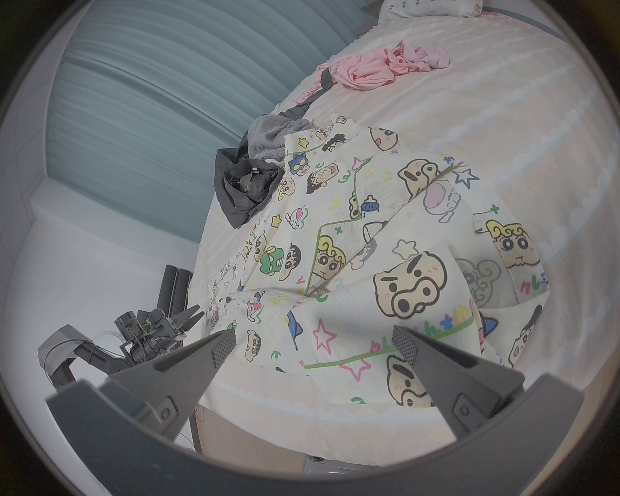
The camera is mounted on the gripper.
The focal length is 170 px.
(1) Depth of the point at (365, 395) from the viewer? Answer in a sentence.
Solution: From where the picture was taken, the point at (365, 395) is about 0.096 m away.
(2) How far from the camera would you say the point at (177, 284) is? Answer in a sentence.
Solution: The point at (177, 284) has a depth from the camera of 1.761 m.
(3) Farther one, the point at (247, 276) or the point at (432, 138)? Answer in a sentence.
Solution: Looking at the point at (247, 276) and the point at (432, 138), the one further back is the point at (247, 276).
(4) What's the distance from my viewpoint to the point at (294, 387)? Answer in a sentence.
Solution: Relative to the camera, the point at (294, 387) sits at a depth of 0.159 m.
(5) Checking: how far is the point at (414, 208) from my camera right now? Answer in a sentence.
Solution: The camera's distance to the point at (414, 208) comes out to 0.144 m.
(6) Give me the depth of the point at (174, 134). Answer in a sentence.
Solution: The photo places the point at (174, 134) at a depth of 1.040 m.
